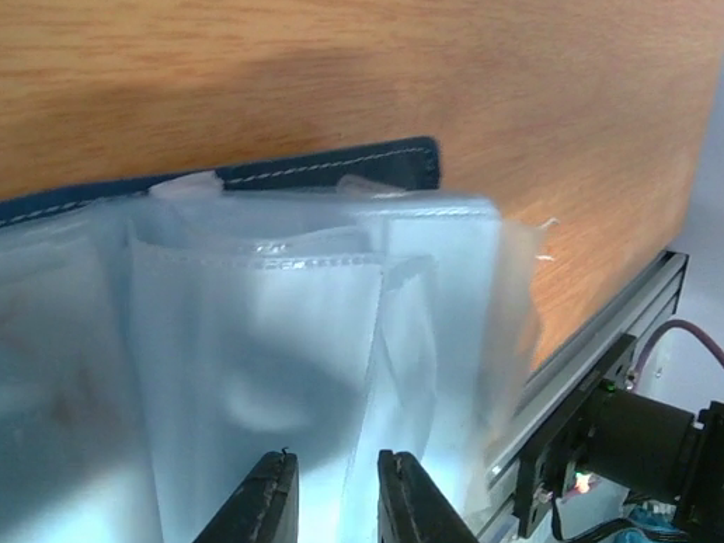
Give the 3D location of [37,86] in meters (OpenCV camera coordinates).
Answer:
(-0.051, -0.029, 0.084)

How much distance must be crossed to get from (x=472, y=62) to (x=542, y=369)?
0.200 meters

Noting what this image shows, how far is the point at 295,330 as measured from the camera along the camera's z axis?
0.087 m

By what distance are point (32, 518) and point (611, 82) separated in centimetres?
30.5

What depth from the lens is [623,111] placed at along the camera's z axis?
319 mm

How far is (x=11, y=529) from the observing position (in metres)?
0.086

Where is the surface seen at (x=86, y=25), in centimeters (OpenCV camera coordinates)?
(-4.5, -4.0, 8.7)

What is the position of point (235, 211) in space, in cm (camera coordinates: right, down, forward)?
(-2.0, -0.9, 8.6)

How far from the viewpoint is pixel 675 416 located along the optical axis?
356mm

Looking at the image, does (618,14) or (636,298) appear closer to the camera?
(618,14)

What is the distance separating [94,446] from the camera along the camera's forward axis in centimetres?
9.3

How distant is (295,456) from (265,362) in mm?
17

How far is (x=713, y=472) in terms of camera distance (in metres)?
0.320

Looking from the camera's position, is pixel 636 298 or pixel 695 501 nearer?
pixel 695 501

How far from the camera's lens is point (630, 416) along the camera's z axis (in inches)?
14.32

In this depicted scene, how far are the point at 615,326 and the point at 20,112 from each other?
1.401 feet

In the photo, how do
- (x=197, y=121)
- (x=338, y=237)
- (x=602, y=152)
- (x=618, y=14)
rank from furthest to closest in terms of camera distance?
(x=602, y=152) → (x=618, y=14) → (x=197, y=121) → (x=338, y=237)

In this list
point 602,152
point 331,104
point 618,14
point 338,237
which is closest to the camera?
point 338,237

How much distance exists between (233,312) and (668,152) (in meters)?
0.442

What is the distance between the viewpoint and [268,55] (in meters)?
0.117

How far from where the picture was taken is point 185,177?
0.106 meters

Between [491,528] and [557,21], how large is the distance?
26.1cm

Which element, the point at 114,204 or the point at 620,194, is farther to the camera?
the point at 620,194
